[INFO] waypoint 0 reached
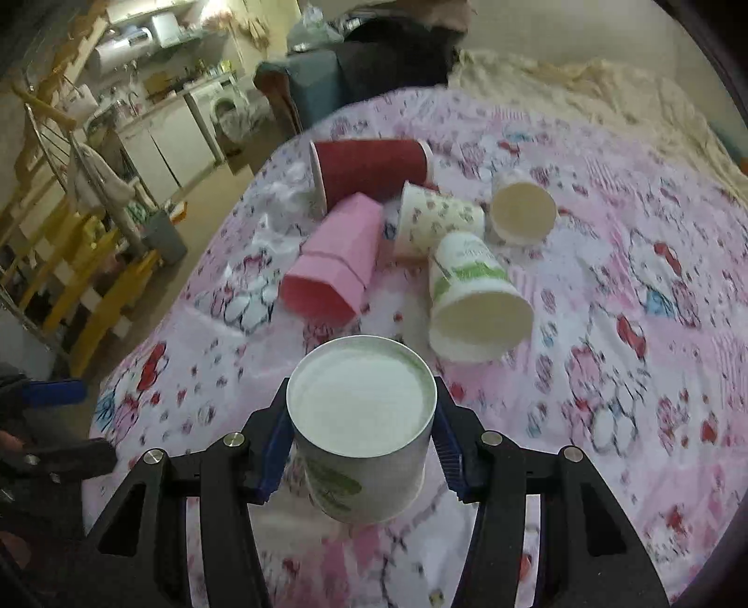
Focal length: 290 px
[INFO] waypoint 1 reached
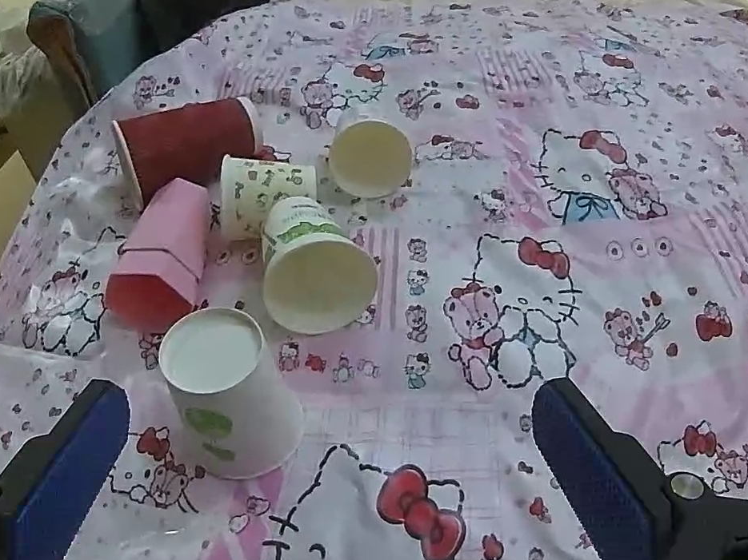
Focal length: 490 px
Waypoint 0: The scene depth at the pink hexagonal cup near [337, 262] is 20.8 centimetres.
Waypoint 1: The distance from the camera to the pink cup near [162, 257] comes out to 32.2 centimetres.
